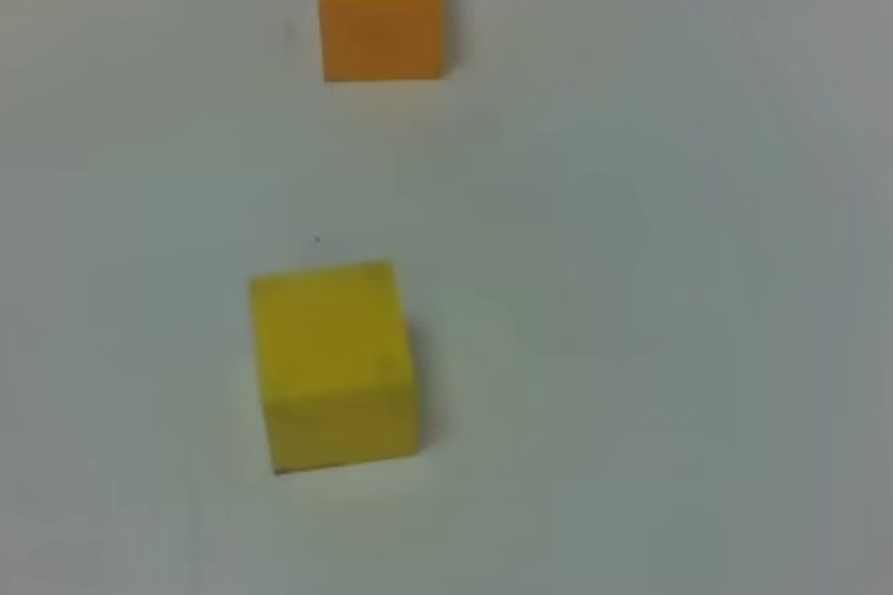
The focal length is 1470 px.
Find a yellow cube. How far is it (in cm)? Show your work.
Position in the image: (335, 359)
Opposite edges: (323, 268), (348, 463)
Apparent span = sqrt((348 - 323)**2 + (463 - 268)**2) = 197 px
Physical span ~ 5.4 cm
Depth = focal length * physical span / apparent span = 1470 * 5.4 / 197 = 40.3 cm
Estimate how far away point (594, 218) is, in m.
0.468
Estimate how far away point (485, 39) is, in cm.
51.9
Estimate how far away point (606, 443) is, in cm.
41.6
